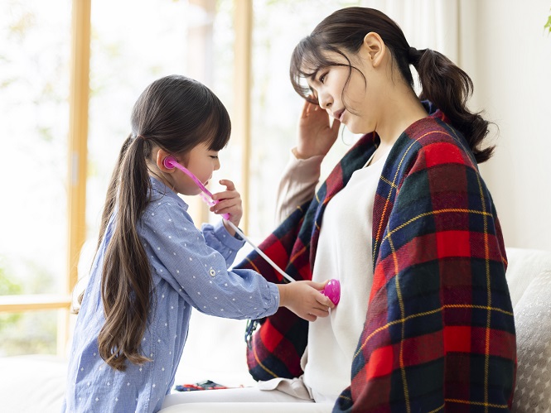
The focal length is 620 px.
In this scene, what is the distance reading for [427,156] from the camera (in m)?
1.15

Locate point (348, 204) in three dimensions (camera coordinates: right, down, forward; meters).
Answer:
(0.16, 0.00, 1.35)

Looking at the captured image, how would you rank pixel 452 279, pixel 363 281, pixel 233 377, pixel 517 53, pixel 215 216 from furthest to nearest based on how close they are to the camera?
pixel 215 216 → pixel 517 53 → pixel 233 377 → pixel 363 281 → pixel 452 279

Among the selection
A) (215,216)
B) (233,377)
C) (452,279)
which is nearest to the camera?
(452,279)

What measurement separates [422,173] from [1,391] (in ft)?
3.83

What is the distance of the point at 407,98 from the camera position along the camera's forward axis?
138cm

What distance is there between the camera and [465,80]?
53.0 inches

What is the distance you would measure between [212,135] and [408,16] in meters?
1.78

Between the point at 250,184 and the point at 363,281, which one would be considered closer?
the point at 363,281

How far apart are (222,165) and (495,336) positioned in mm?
2483

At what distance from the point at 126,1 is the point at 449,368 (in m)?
2.54

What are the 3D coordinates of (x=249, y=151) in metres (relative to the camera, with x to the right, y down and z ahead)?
(-0.14, -0.31, 3.45)

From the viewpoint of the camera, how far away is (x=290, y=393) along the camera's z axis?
4.49 feet

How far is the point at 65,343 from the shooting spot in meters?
2.86

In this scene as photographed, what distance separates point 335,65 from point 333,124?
1.23 feet

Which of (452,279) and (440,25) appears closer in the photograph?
(452,279)

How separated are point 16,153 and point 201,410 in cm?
198

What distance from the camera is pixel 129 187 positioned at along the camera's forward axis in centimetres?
128

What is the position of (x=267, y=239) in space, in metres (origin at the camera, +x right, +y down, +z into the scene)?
(-0.02, 0.09, 1.65)

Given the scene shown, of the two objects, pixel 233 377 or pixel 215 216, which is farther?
pixel 215 216

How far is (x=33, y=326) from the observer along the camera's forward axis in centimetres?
291

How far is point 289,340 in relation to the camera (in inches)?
60.1

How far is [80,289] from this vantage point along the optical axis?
1915 mm
